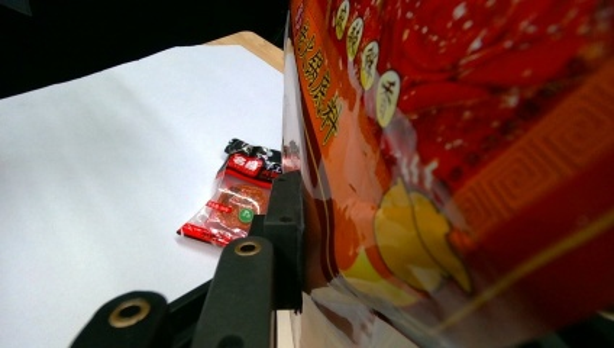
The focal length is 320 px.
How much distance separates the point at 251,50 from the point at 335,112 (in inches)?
25.00

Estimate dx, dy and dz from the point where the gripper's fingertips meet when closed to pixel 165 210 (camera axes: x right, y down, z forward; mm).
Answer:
(-176, 37, 260)

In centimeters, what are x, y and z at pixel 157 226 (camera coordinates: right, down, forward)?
(-17.0, 6.0, 35.7)

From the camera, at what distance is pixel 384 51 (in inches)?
2.53

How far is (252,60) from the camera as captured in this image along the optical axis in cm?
61.2

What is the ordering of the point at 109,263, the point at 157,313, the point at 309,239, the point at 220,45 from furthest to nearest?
1. the point at 220,45
2. the point at 109,263
3. the point at 309,239
4. the point at 157,313

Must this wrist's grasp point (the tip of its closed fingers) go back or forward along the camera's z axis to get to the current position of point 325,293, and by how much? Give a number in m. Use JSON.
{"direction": "back", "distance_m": 0.031}

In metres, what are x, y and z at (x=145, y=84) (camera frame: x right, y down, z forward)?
(-0.277, -0.153, 0.539)

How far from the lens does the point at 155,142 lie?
44.7cm

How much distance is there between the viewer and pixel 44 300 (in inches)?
11.76

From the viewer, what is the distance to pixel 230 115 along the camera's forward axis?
0.497 m

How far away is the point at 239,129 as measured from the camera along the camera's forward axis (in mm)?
476

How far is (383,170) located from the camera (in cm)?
6.0

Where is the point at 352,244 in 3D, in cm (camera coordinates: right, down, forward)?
(1.0, 1.5, 6.6)

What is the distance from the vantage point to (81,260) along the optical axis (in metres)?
0.327

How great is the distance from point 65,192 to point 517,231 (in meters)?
0.470

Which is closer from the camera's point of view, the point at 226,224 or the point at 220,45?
the point at 226,224

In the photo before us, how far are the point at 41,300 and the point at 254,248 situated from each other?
13.35 inches

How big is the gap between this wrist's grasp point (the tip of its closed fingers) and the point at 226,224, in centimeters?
25.7

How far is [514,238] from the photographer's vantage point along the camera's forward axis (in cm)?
4.2

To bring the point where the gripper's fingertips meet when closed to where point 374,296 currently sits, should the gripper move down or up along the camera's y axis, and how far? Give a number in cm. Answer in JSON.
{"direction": "down", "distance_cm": 1.8}

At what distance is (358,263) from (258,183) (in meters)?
0.333

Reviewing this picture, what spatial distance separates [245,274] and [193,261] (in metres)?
0.292

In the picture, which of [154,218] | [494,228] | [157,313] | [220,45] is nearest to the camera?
[494,228]

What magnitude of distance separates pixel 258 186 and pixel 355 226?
326 mm

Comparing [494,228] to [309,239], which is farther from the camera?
[309,239]

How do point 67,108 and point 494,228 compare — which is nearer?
point 494,228
